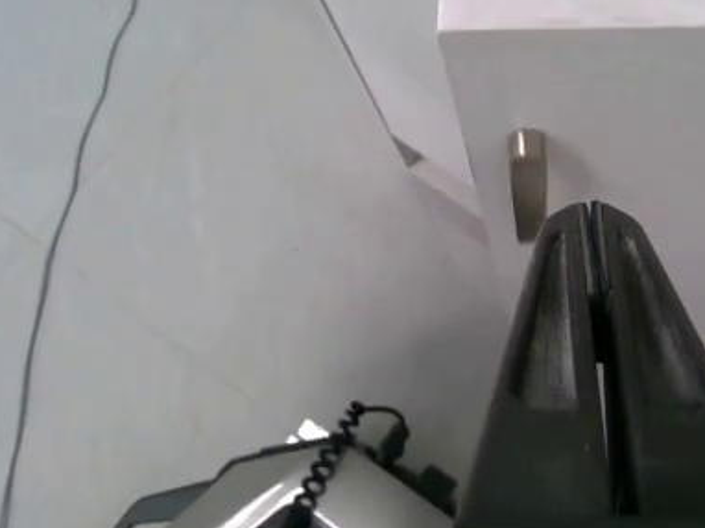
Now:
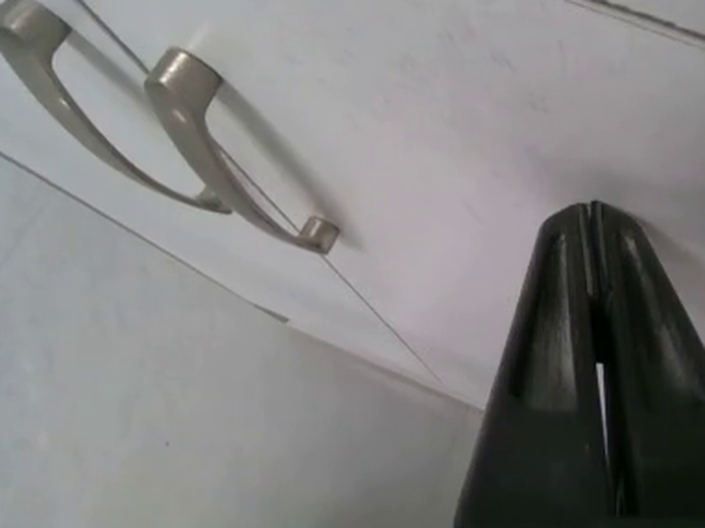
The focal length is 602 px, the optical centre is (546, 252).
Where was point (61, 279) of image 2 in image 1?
[233, 92]
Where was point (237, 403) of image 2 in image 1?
[363, 221]
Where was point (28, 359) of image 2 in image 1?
[200, 152]
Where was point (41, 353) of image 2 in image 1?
[210, 150]
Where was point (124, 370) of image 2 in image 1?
[275, 176]
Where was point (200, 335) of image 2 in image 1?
[340, 159]
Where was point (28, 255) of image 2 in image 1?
[208, 67]
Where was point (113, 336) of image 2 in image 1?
[269, 147]
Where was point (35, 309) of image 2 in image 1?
[209, 113]
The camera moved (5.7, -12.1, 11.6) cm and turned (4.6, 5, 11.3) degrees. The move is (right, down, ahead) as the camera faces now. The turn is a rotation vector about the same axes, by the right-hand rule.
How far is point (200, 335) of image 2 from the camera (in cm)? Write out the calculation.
Match in image 1: (340, 159)
Lens distortion: small
With the camera's turn undone = (340, 159) rotated by (-4.6, -5, -11.3) degrees = (271, 254)
Shift in y = 254 - 335 = -81 px
Pixels from centre = 254 - 252 = 2 px
Depth = (focal length × move down - pixels from centre × move ahead) / shift = (602 × (-12.1) - 2 × 11.6) / (-81) = (-7284.2 - 23.2) / (-81) = -7307.4 / (-81) = 90.2 cm
